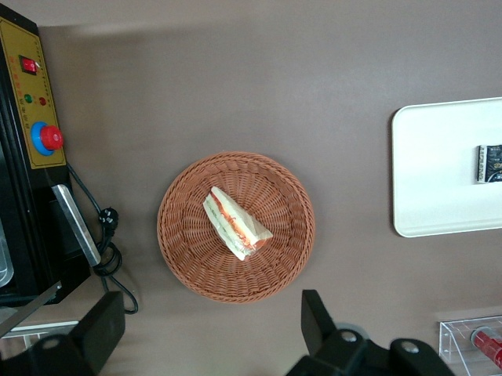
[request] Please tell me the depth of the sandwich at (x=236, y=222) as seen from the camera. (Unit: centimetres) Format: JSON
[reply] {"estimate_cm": 52.7}
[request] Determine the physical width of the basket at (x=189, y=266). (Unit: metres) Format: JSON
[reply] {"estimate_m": 0.294}
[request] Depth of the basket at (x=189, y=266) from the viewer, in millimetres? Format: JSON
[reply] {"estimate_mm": 604}
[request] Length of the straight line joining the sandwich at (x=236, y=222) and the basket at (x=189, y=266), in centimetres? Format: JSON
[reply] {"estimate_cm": 15.7}
